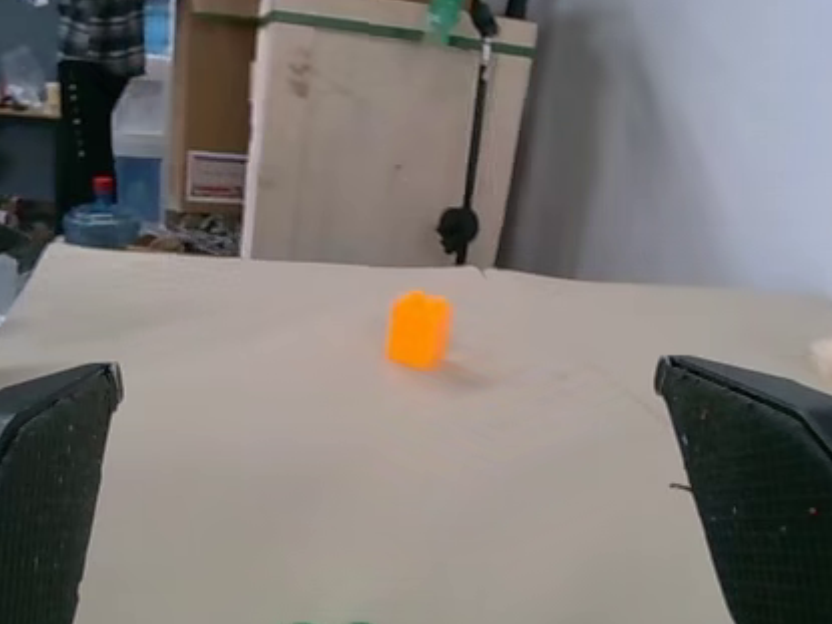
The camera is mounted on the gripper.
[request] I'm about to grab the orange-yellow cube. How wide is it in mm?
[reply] 39
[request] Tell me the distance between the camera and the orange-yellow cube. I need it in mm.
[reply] 508
